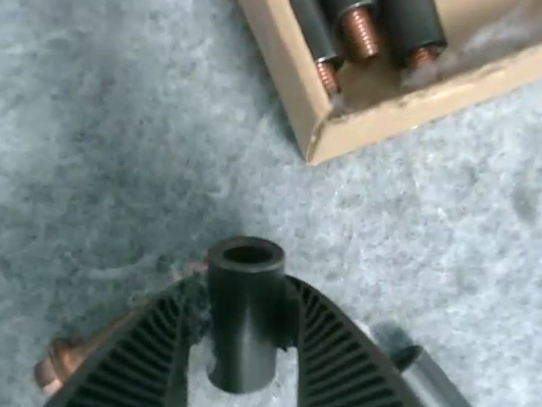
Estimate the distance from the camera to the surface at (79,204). 15.9 centimetres.
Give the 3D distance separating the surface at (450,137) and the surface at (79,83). 13.3 centimetres.
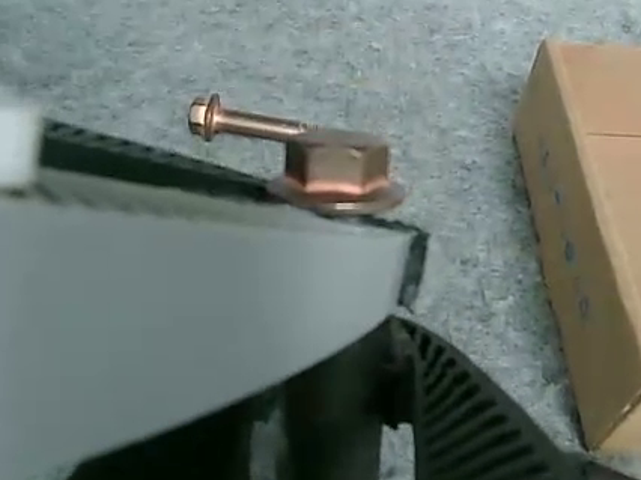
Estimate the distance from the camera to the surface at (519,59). 35.0 centimetres.
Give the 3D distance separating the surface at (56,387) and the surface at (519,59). 33.7 centimetres.
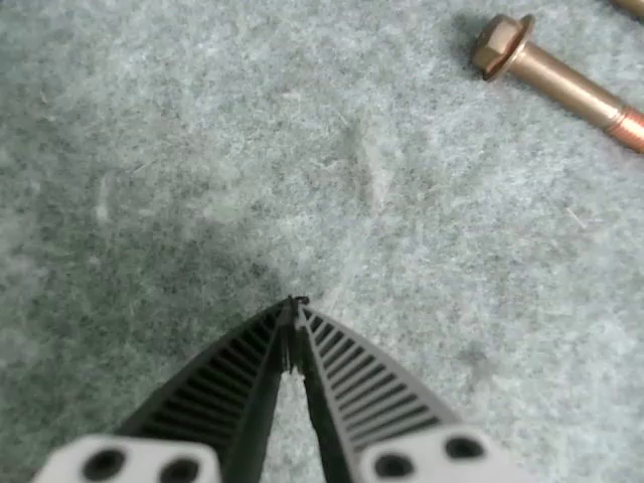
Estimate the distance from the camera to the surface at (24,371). 12.8 centimetres.
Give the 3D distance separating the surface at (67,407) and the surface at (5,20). 11.5 centimetres.
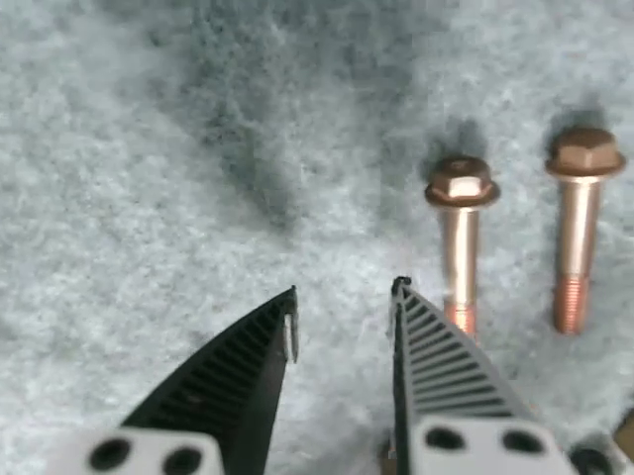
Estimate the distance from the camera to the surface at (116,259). 12.9 centimetres.
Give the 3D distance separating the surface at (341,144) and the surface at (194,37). 4.6 centimetres.
